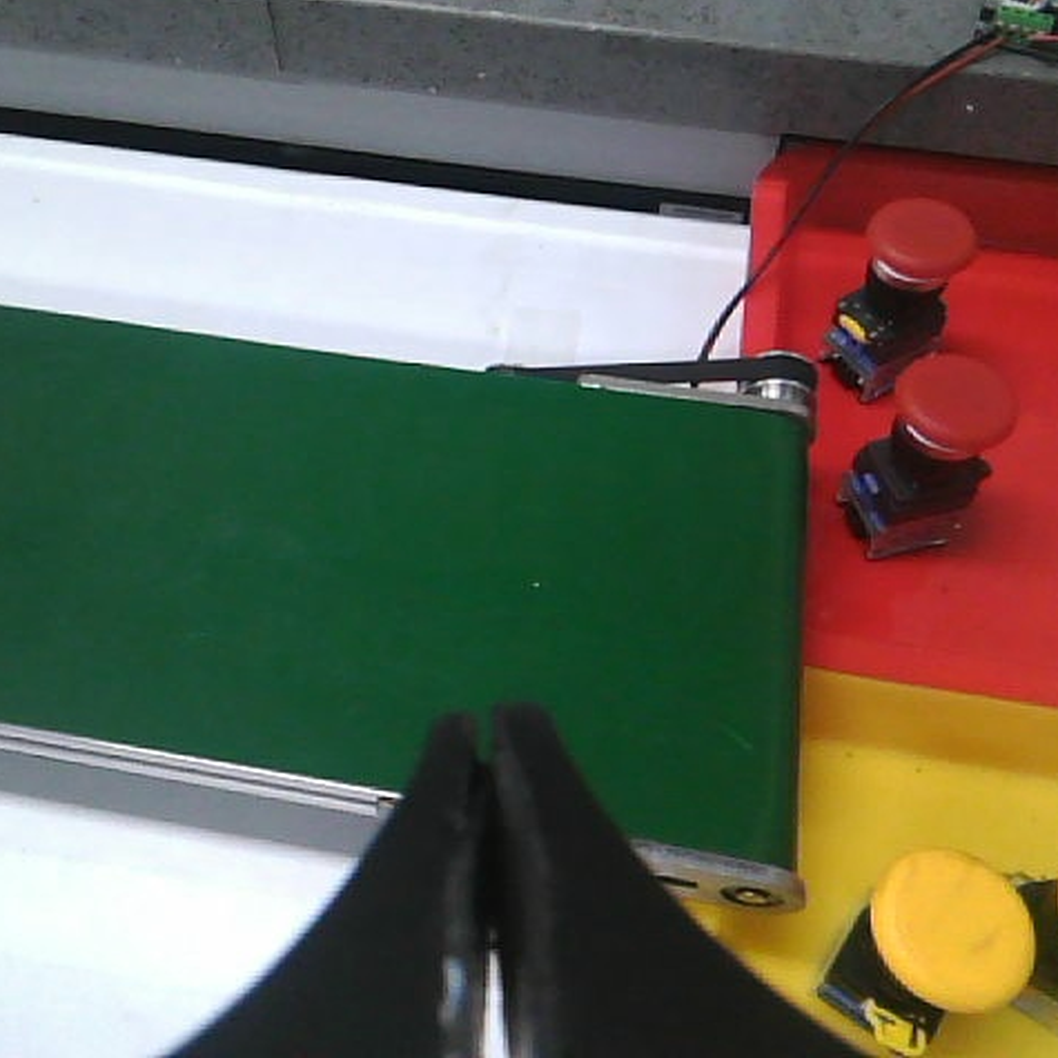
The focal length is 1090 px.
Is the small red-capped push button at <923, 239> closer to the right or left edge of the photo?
Right.
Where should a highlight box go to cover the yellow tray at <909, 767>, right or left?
Right.
